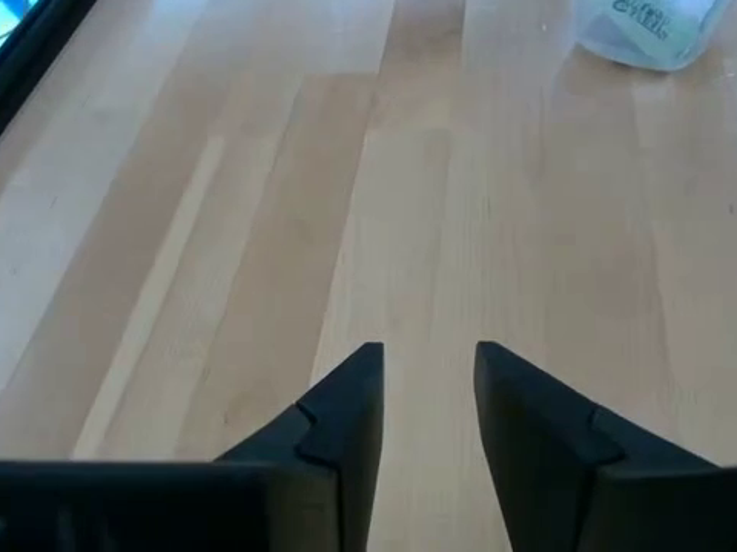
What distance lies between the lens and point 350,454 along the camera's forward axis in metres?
0.061

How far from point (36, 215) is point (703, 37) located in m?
0.373

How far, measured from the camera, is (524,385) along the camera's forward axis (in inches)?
3.28

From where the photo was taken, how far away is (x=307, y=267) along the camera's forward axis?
236 millimetres

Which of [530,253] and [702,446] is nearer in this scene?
[702,446]

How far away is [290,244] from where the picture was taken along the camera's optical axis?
245 mm

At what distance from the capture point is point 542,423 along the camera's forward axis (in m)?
0.072

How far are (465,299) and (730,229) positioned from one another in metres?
0.118

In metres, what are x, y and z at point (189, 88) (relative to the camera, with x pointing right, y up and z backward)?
(-0.117, 0.123, -0.328)

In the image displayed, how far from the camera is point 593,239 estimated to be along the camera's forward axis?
0.712ft

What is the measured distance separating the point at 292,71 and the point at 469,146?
0.134 meters

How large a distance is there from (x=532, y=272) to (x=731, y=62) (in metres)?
0.174

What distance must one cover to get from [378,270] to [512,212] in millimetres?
69

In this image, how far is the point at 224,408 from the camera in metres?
0.206

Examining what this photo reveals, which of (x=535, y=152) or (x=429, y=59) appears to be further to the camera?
(x=429, y=59)

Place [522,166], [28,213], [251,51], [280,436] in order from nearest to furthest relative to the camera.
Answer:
[280,436] → [522,166] → [28,213] → [251,51]

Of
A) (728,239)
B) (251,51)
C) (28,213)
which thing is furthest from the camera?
(251,51)

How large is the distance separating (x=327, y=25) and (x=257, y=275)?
20.0cm

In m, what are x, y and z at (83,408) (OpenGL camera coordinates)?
(-0.123, -0.058, -0.217)

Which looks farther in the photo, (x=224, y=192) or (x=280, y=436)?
(x=224, y=192)

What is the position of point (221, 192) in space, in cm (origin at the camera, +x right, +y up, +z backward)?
(-7.9, 4.5, -27.2)

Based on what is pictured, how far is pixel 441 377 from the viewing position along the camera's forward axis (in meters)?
0.197

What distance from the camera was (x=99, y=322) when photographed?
240 mm
